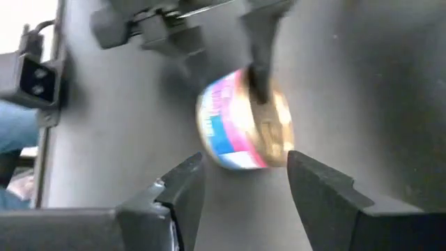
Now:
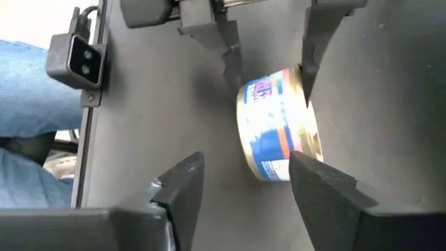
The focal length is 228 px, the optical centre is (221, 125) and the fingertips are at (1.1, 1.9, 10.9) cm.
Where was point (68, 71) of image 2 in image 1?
[18, 92]
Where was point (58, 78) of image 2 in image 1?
[7, 98]
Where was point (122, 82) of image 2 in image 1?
[84, 97]
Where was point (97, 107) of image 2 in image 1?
[56, 126]
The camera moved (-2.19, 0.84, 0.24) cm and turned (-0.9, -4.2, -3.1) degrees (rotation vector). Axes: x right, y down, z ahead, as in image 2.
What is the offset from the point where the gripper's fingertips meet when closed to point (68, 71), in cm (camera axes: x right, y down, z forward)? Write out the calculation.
Same point in image 1: (18, 92)
Lens distortion: small, but the parallax is too slight for a reliable depth
Depth by eye ≈ 21.1 cm
Right of the camera ≈ -14.4 cm
Down from the camera ≈ -5.1 cm
Offset = (right, down, depth) − fingertips = (-14.4, -5.1, 21.1) − (1.1, 1.9, 10.9) = (-15.5, -7.0, 10.2) cm
Is that point where the fingertips would close? no
